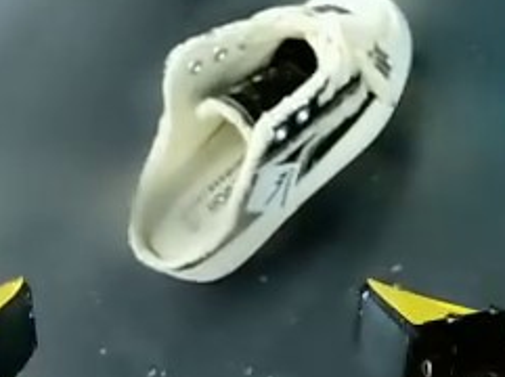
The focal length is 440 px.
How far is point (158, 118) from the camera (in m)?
0.375
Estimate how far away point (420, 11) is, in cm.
33.1
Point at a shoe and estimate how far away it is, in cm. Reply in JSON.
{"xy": [246, 172], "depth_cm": 24.0}
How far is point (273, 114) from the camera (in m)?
0.230
